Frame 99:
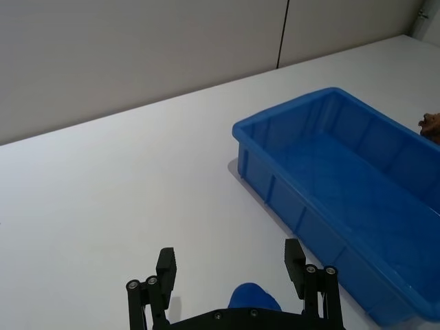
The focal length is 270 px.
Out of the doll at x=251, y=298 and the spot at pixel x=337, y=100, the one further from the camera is the spot at pixel x=337, y=100.
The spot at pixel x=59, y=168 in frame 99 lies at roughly 325 millimeters from the camera.
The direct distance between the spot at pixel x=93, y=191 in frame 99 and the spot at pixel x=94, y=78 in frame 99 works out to 173 millimeters.
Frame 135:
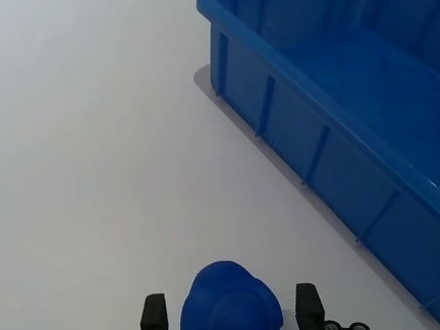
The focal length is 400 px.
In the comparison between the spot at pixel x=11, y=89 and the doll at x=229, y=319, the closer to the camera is the doll at x=229, y=319.
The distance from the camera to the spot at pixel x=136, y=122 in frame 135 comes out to 266 millimeters.
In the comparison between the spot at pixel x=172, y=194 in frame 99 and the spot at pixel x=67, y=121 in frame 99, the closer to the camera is the spot at pixel x=172, y=194 in frame 99.
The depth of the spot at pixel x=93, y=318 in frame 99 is 220 millimeters.
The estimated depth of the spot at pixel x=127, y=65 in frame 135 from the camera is 301 millimeters.
